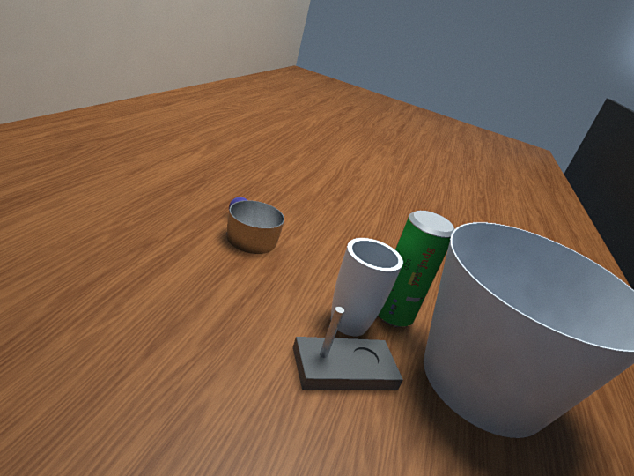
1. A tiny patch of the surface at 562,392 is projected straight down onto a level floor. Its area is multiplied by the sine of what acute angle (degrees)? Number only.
11
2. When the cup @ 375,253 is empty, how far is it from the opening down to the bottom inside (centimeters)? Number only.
9.2
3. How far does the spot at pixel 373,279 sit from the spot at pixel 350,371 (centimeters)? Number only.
9.2
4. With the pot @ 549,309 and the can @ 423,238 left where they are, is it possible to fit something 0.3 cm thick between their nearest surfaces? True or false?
True
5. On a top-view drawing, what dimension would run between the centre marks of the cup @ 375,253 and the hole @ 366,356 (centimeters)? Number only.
6.8
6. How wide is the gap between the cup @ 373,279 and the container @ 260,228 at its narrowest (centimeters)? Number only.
12.1
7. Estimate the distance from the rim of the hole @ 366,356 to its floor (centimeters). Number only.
0.3
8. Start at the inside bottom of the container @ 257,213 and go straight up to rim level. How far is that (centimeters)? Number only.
3.8
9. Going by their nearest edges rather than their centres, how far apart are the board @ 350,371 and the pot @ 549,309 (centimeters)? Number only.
3.7
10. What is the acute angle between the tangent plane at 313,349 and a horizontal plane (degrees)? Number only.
0
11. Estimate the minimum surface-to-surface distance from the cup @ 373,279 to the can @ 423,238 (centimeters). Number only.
1.0
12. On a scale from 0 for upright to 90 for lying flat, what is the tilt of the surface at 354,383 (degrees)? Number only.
1
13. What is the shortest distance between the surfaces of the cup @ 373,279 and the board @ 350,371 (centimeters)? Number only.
1.7
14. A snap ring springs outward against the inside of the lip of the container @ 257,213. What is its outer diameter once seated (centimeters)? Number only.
7.1
